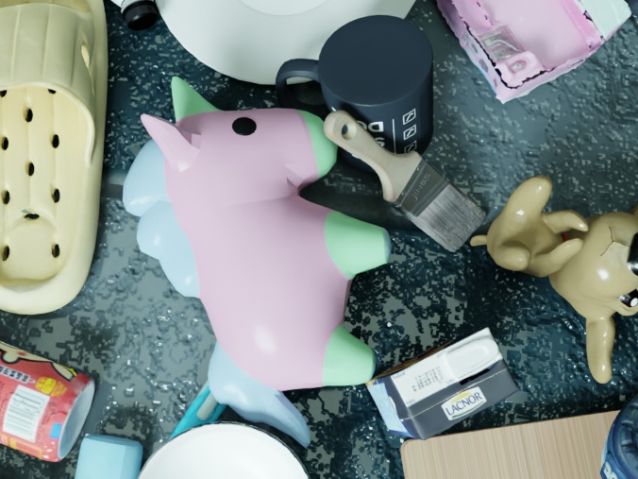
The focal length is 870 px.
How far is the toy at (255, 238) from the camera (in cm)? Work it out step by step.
Edges: (155, 116), (307, 446)
Physical size across the line of sight ~ 23.1 cm
Apparent size = sqrt((307 - 155)**2 + (446 - 116)**2) = 363 px
Distance from the camera = focal length * physical size / apparent size = 870 * 23.1 / 363 = 55.4 cm
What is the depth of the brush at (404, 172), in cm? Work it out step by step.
Edges: (328, 113), (470, 236)
Physical size across the line of sight ~ 12.1 cm
Apparent size = sqrt((470 - 328)**2 + (236 - 113)**2) = 188 px
Distance from the camera = focal length * physical size / apparent size = 870 * 12.1 / 188 = 56.0 cm
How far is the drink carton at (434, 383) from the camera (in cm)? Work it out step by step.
Edges: (382, 418), (504, 359)
Physical size across the line of sight ~ 8.1 cm
Apparent size = sqrt((504 - 382)**2 + (418 - 359)**2) = 136 px
Distance from the camera = focal length * physical size / apparent size = 870 * 8.1 / 136 = 51.8 cm
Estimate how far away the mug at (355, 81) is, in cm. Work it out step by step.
Edges: (275, 84), (433, 84)
Physical size across the line of sight ~ 10.5 cm
Apparent size = 433 - 275 = 158 px
Distance from the camera = focal length * physical size / apparent size = 870 * 10.5 / 158 = 57.8 cm
